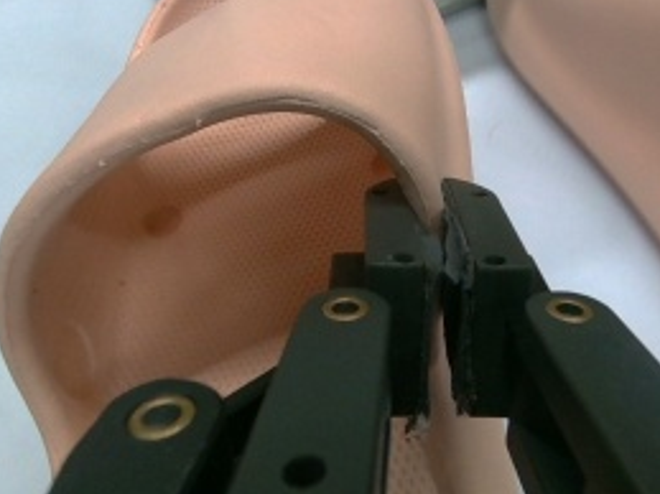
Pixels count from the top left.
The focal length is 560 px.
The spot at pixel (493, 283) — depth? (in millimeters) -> 80
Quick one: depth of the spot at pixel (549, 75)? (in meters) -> 0.215
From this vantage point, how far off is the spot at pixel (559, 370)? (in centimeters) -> 6.2
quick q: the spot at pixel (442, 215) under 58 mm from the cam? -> no
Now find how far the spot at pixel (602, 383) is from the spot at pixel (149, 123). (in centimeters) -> 8.0
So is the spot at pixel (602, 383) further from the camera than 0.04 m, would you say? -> yes
